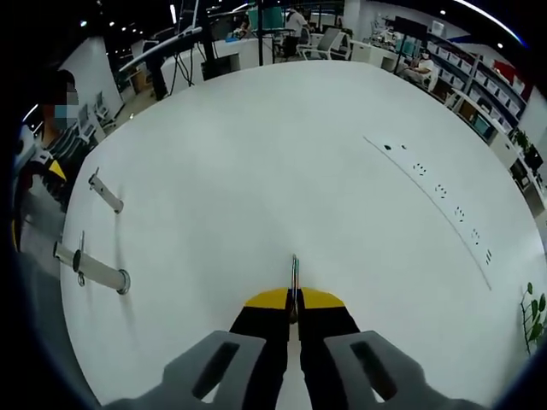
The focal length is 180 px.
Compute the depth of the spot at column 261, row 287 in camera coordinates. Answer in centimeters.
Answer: Depth: 12 cm.
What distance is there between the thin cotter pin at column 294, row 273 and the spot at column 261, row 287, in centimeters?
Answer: Best guess: 3 cm.
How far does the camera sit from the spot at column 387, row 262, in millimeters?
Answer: Roughly 132 mm.
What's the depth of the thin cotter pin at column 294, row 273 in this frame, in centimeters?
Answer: 13 cm from the camera.
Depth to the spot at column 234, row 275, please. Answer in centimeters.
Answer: Roughly 13 cm from the viewpoint.
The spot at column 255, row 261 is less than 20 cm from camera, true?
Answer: Yes
